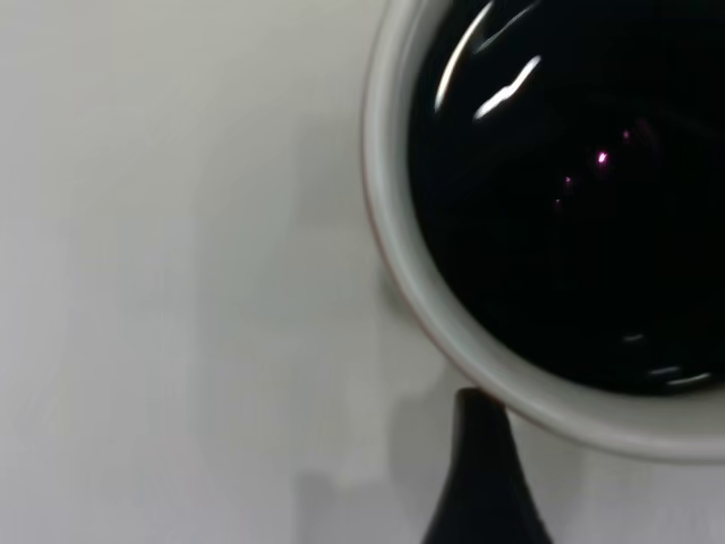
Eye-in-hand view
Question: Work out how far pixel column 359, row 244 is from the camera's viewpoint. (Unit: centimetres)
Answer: 19cm.

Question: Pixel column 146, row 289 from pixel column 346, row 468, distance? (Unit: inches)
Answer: 3in.

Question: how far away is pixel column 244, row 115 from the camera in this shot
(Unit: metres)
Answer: 0.19m.

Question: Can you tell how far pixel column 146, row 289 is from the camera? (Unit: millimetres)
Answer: 199mm.

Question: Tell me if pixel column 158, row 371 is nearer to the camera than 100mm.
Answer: No.

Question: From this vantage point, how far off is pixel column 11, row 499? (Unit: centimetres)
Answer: 21cm.

